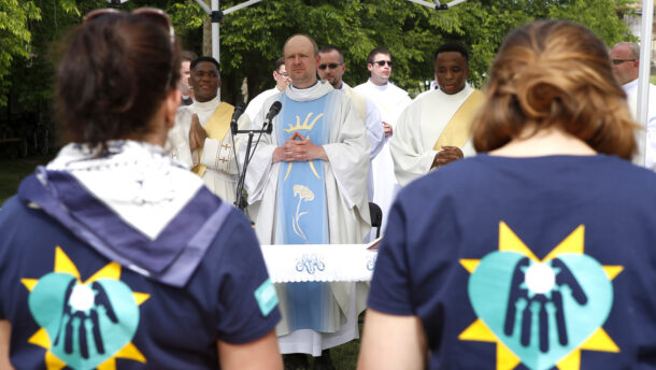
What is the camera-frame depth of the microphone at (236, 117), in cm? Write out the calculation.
Edges: (239, 102), (235, 134)
Actual span across the view: about 19.5 cm
Apparent span = sqrt((239 - 235)^2 + (134 - 102)^2) = 32 px
Focal length: about 830 px
Depth = focal length * actual span / apparent span = 830 * 19.5 / 32 = 505.8 cm
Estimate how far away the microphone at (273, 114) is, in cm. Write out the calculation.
Edges: (279, 101), (266, 132)
Actual span across the view: about 20.1 cm
Apparent span = sqrt((279 - 266)^2 + (132 - 101)^2) = 34 px
Depth = focal length * actual span / apparent span = 830 * 20.1 / 34 = 490.7 cm
